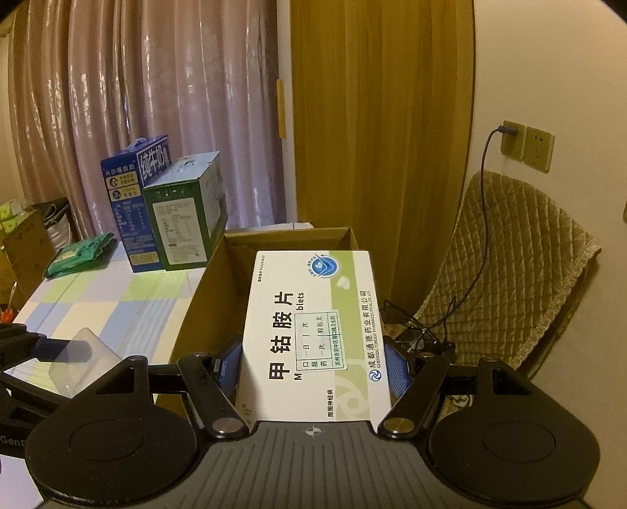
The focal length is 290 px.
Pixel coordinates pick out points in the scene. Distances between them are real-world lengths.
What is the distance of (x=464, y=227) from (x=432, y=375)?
29.25 inches

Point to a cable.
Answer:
(484, 195)

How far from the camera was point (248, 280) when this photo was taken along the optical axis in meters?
0.517

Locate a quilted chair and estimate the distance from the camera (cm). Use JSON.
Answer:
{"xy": [506, 269], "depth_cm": 54.7}

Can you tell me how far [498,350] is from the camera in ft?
1.797

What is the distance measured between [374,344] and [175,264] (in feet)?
1.938

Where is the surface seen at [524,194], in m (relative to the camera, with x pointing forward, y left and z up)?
(0.481, -0.464, 0.165)

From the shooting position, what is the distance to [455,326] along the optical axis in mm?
736

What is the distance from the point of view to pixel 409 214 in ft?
2.652

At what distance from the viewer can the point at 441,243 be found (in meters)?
0.878

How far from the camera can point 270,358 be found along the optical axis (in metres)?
0.114

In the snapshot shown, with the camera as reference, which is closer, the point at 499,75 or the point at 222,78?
the point at 499,75

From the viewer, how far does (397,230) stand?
32.84 inches

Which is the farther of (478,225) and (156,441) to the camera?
(478,225)

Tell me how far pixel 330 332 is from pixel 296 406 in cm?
3.5

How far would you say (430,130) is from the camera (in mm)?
667

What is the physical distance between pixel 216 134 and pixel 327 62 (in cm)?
94.4

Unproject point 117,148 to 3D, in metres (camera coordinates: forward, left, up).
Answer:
(1.231, 1.021, 0.668)

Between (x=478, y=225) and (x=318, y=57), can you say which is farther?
(x=478, y=225)
